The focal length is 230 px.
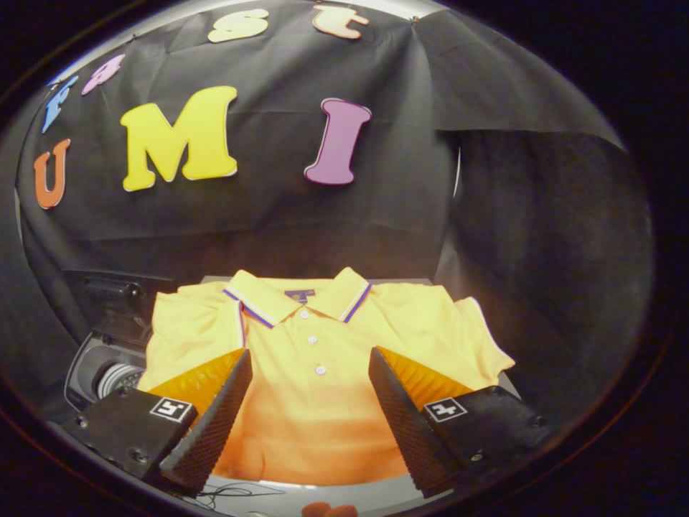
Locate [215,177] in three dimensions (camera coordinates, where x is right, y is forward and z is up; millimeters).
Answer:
(-321, 489, 243)

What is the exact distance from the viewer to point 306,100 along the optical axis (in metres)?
0.444

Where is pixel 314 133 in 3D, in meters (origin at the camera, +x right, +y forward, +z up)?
(-0.064, 0.501, 0.361)

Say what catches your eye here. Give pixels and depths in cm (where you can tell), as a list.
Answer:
- thin cable (229, 490)
- yellow polo shirt (308, 359): 17.7 cm
- dark raised lid (114, 294)

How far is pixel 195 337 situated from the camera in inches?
6.71

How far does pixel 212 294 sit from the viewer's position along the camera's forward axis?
24.5cm

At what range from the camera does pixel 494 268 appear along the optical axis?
485 mm

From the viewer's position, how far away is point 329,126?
1.617 feet

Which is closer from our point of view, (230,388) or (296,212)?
(230,388)

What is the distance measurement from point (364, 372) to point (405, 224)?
1.767 ft

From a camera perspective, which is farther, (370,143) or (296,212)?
(296,212)

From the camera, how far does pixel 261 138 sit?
475mm

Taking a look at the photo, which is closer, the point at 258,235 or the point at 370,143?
the point at 370,143

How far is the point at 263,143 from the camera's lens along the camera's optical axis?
1.582 feet

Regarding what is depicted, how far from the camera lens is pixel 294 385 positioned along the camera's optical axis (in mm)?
147

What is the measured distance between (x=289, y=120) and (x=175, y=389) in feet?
2.021

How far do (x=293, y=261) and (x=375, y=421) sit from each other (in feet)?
2.010

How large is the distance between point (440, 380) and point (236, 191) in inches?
24.21
